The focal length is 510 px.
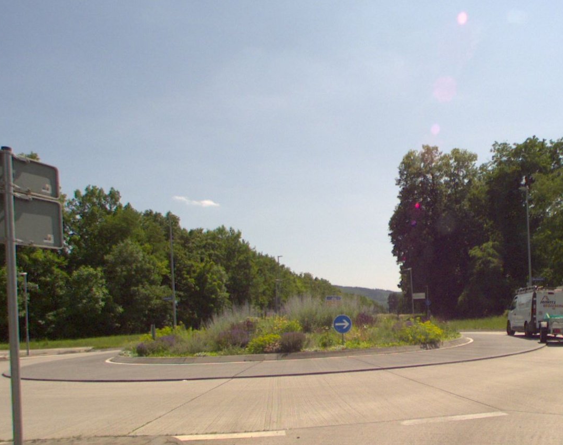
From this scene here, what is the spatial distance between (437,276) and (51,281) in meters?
40.6

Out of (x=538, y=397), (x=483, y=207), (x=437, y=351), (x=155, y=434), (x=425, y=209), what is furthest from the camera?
(x=425, y=209)

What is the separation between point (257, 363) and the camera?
13.8m

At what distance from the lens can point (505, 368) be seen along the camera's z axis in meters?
10.5

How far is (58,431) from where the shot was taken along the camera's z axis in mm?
7391

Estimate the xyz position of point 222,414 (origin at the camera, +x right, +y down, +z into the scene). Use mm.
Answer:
(-864, 2847, 7689)

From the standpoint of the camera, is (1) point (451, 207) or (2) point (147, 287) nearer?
(2) point (147, 287)

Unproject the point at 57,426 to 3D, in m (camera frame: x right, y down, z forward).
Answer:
(-3.10, 2.90, 7.72)

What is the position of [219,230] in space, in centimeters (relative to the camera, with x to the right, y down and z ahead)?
(-882, 152, 8358)

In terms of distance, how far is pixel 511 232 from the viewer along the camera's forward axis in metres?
57.2

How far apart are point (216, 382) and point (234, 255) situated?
70.2 meters

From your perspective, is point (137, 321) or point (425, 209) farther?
point (425, 209)

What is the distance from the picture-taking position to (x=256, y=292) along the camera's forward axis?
258ft

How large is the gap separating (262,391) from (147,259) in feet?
164

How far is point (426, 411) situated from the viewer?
22.3 feet

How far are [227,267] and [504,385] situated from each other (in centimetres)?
7514

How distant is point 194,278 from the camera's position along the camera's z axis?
6517 cm

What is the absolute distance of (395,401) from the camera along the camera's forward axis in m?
7.67

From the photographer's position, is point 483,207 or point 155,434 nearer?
point 155,434

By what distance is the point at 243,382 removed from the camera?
10.9 m

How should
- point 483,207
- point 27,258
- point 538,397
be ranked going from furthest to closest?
point 483,207 > point 27,258 > point 538,397

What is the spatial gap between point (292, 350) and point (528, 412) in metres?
9.23

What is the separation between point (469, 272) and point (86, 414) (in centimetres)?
5052
